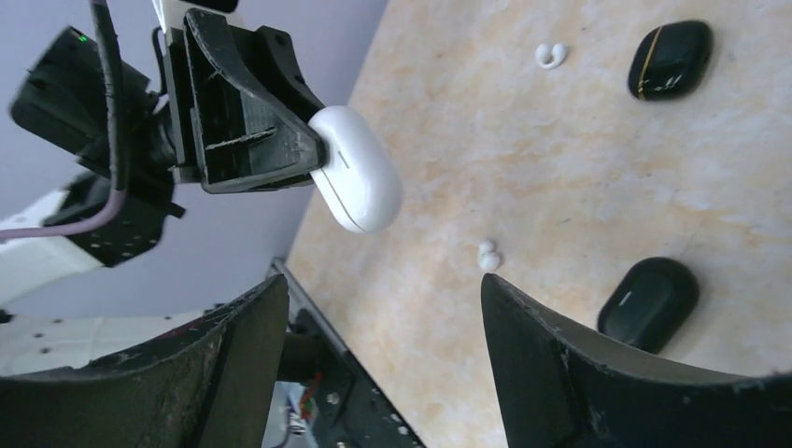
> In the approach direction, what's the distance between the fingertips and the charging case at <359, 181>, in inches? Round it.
approximately 2 inches
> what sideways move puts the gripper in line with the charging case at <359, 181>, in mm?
left: 12 millimetres
